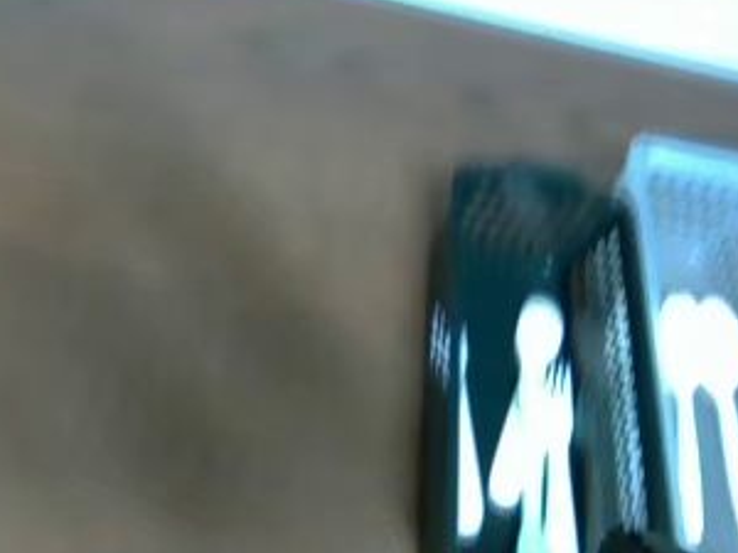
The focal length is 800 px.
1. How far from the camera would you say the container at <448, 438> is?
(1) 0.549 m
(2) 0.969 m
1
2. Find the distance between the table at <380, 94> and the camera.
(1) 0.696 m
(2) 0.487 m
1
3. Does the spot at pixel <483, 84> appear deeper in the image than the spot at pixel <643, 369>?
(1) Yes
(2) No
1
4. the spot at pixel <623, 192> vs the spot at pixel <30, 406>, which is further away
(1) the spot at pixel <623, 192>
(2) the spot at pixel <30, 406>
1
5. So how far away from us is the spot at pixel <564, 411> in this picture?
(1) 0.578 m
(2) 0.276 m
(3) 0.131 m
1
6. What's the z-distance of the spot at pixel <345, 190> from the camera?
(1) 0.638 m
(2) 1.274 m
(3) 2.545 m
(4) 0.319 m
1
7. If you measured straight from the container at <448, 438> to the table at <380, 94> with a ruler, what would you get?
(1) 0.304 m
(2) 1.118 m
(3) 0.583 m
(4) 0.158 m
1
